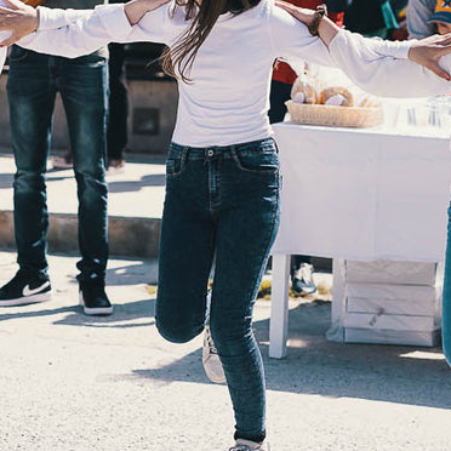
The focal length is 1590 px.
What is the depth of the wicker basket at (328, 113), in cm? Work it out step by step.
Endpoints: (287, 113), (382, 117)
Actual size: about 39.3 cm
Apparent size = sqrt((382 - 287)^2 + (117 - 113)^2) = 95 px
Depth = focal length * actual size / apparent size = 1590 * 39.3 / 95 = 657.8 cm
